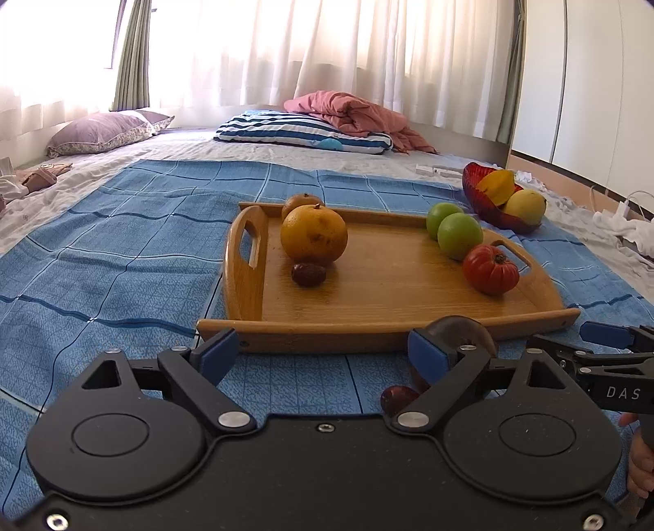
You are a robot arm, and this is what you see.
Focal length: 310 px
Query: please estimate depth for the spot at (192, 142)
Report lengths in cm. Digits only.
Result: 106.0
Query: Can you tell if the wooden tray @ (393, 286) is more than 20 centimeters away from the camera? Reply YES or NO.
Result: YES
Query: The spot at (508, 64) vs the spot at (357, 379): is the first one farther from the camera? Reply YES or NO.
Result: YES
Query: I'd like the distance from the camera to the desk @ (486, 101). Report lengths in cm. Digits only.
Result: no desk in view
